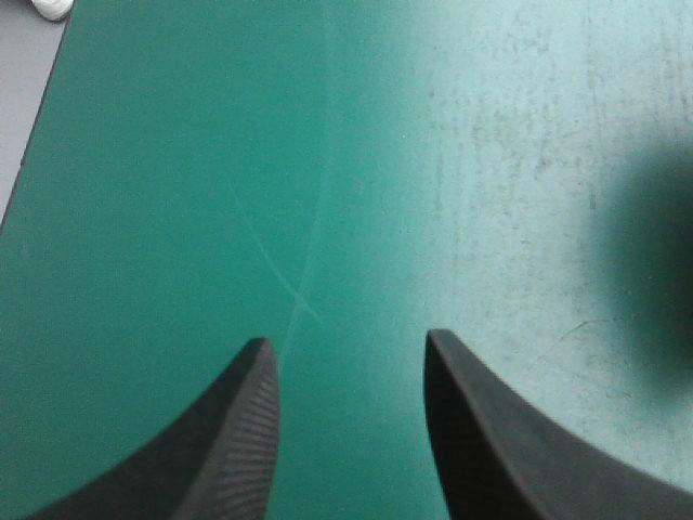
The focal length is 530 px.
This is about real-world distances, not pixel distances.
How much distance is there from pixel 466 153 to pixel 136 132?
210 millimetres

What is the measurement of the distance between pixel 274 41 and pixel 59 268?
0.652 ft

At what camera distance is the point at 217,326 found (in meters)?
0.296

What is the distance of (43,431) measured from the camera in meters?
0.287

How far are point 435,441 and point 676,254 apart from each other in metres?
0.230

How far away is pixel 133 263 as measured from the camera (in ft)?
1.038

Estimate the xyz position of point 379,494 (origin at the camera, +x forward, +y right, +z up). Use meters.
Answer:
(0.255, 0.018, -0.124)

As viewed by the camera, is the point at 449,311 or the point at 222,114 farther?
the point at 222,114

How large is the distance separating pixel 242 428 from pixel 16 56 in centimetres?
183.8

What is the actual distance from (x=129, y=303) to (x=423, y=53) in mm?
236

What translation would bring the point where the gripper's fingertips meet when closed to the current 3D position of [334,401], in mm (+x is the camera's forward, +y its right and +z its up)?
(153, -6, -54)

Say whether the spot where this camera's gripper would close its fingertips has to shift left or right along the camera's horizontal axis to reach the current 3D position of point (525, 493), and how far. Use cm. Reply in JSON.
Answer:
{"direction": "right", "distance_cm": 1.9}

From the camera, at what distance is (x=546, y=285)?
0.922 feet

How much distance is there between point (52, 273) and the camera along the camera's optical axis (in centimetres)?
32.1

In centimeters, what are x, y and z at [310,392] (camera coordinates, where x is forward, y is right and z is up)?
(27.6, -1.6, -8.2)

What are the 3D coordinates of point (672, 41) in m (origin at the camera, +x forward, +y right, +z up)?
(0.324, 0.198, 0.115)

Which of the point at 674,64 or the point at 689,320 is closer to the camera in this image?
the point at 689,320

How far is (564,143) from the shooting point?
30.9 cm

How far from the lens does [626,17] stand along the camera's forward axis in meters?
0.334

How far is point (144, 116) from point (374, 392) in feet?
0.755

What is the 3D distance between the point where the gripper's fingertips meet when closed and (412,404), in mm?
161

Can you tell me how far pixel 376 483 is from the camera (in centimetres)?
25.7

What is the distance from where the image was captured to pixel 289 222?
1.027ft

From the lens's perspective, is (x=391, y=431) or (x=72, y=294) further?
(x=72, y=294)

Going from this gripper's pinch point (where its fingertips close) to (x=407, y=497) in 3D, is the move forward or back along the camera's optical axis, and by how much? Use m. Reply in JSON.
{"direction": "forward", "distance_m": 0.133}
